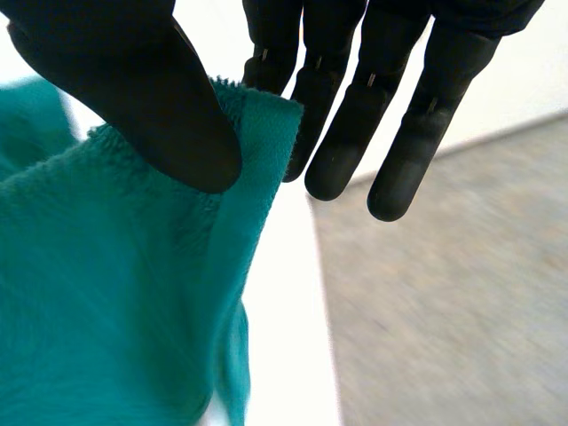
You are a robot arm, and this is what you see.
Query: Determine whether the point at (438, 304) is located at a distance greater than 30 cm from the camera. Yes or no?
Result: yes
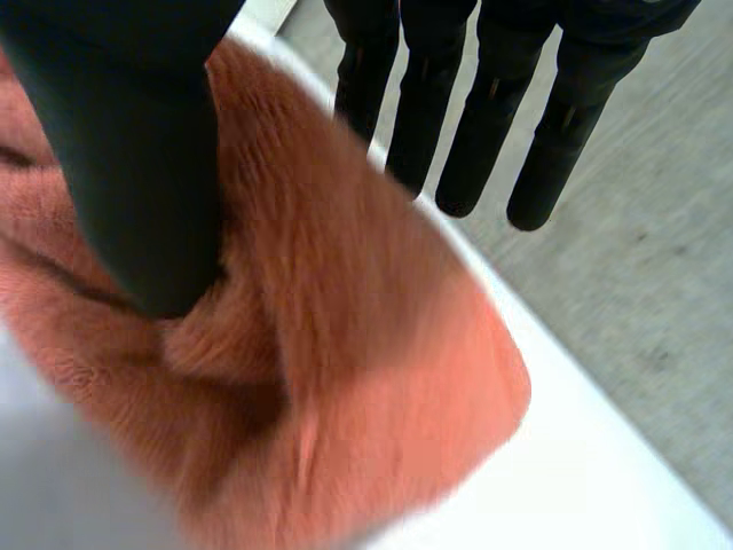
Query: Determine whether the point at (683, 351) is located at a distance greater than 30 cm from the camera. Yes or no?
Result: yes
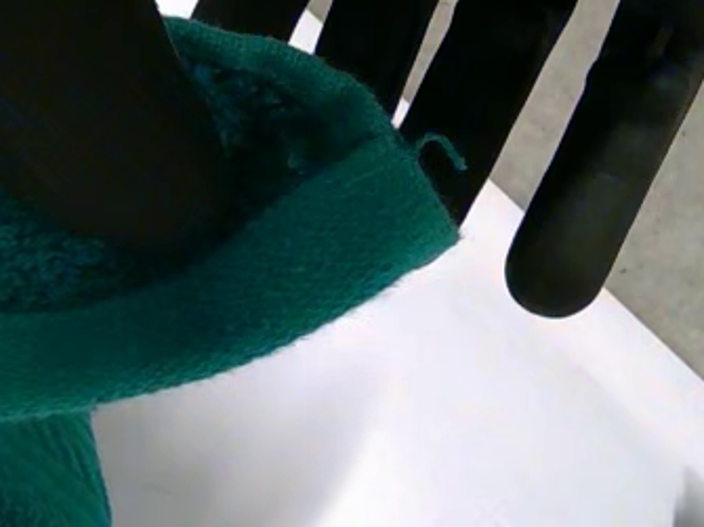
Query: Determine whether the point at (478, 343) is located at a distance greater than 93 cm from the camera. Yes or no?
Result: no
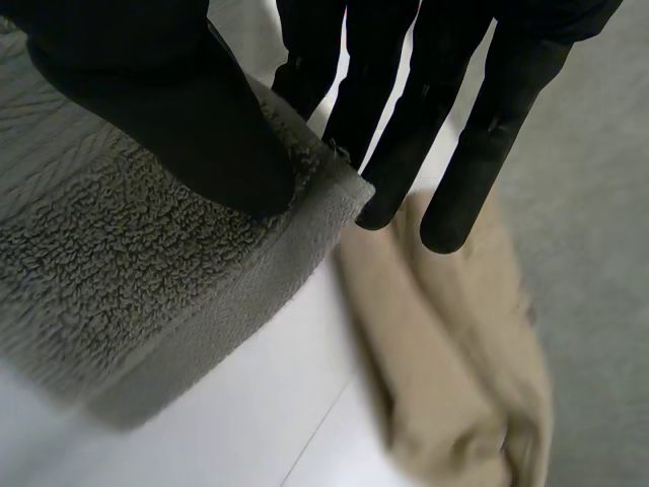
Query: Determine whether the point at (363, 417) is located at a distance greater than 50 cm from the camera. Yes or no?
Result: no
